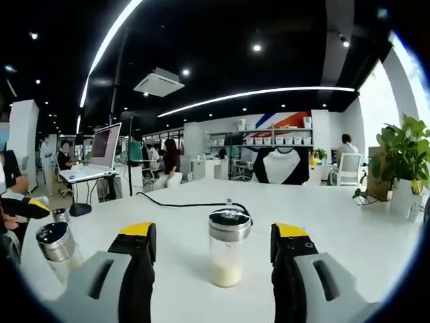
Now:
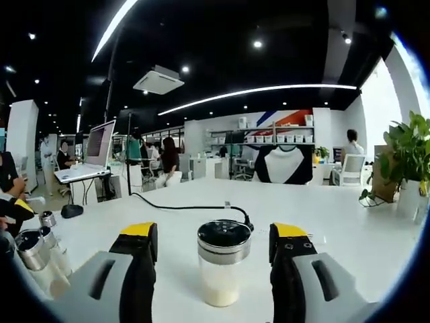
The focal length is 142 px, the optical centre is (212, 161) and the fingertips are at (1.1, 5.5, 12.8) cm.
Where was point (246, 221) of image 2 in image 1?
[246, 214]
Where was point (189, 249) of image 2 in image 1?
[194, 243]
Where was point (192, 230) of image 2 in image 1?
[197, 225]
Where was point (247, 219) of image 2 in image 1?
[247, 213]
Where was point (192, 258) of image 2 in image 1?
[196, 249]
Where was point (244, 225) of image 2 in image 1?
[245, 215]
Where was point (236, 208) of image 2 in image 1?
[237, 204]
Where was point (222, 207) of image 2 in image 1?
[224, 204]
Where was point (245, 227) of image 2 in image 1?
[246, 217]
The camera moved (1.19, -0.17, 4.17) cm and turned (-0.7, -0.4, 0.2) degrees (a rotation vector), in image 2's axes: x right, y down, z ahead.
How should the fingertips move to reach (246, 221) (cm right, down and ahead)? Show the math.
Same point in image 1: (246, 214)
Lens distortion: small
Corrected for the turn = (246, 214) rotated by (0.7, 0.4, -0.2) degrees = (247, 212)
Shift in y = 212 − 221 = -9 px, too small to triangulate
Depth ≈ 31.6 cm
Right of the camera ≈ 8.1 cm
Down from the camera ≈ 14.7 cm
From the fingertips = (right, down, depth) − fingertips = (8.1, 14.7, 31.6) − (1.1, 5.5, 12.8) = (7.0, 9.2, 18.8) cm
Between the fingers? no
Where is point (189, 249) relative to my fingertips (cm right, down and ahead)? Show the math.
Same point in image 1: (194, 243)
Lens distortion: too large to triangulate
Depth ≈ 25.1 cm
Right of the camera ≈ -4.9 cm
Down from the camera ≈ 18.3 cm
From the fingertips = (right, down, depth) − fingertips = (-4.9, 18.3, 25.1) − (1.1, 5.5, 12.8) = (-6.0, 12.8, 12.3) cm
Between the fingers? no
